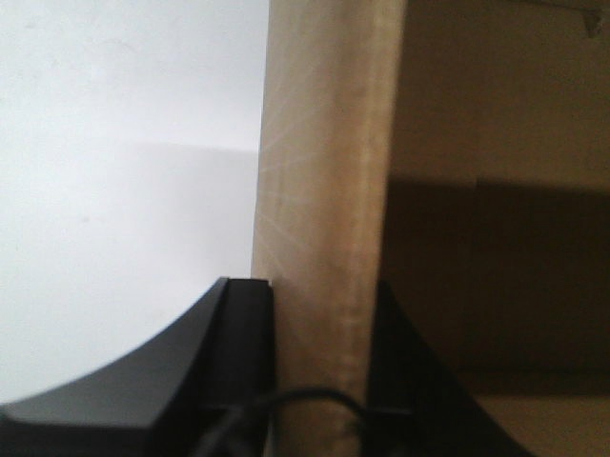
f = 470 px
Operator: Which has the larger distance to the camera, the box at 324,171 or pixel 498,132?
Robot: pixel 498,132
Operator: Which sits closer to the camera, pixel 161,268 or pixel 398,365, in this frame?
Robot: pixel 398,365
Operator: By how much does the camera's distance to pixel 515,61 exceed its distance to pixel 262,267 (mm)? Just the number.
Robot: 196
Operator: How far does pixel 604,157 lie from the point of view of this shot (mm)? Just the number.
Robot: 357
